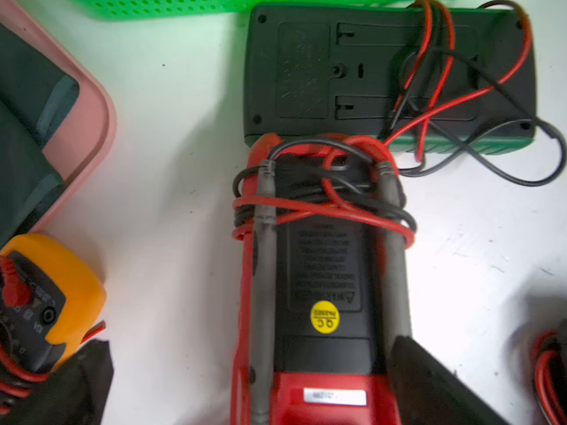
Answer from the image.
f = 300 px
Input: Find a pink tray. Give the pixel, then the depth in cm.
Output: (97, 117), 20.1 cm
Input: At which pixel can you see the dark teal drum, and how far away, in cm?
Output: I can't tell, because I don't see any dark teal drum.
